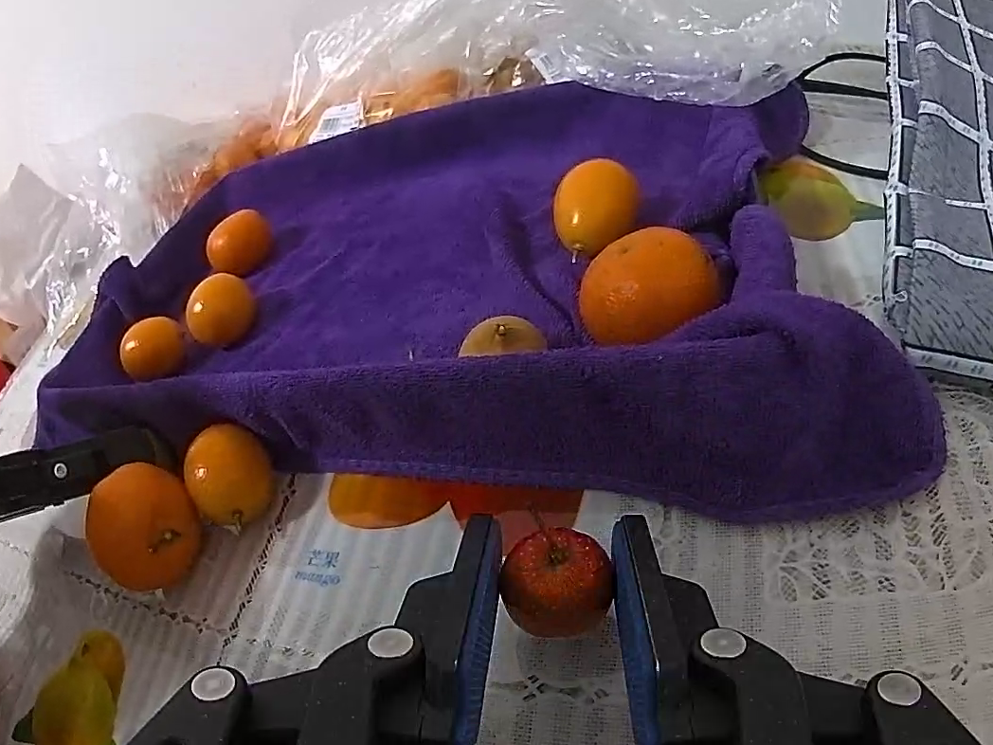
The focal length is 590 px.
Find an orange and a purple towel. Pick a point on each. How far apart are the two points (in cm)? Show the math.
Orange: pixel (652, 280), depth ≈ 15.3 cm
Purple towel: pixel (773, 408), depth ≈ 12.0 cm
Gap in the image plane ≈ 3.9 cm
Depth gap = 15.3 - 12.0 = 3.3 cm
Distance = √(gap in the image plane² + depth gap²) = √(3.9² + 3.3²) = 5.1 cm
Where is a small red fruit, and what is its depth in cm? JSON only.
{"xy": [557, 574], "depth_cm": 10.9}
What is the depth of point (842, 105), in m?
0.263
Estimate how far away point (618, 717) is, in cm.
10.9
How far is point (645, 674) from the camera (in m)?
0.075
